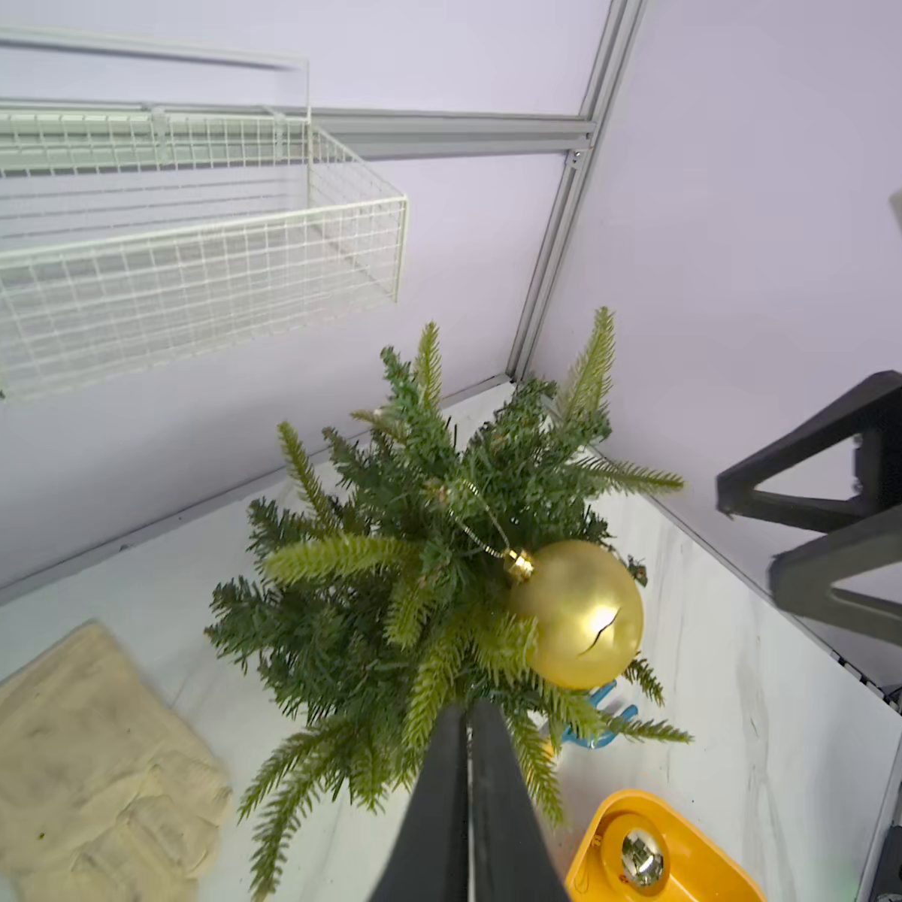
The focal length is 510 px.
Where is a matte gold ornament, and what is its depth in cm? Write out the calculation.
Position in the image: (578, 613)
Endpoints: (535, 630), (640, 593)
Apparent size = sqrt((640 - 535)^2 + (630 - 593)^2) = 111 px
Actual size ≈ 4.6 cm
Depth = focal length * actual size / apparent size = 510 * 4.6 / 111 = 21.1 cm
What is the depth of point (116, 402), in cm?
49.3
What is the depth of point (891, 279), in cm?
54.8
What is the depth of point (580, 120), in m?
0.686
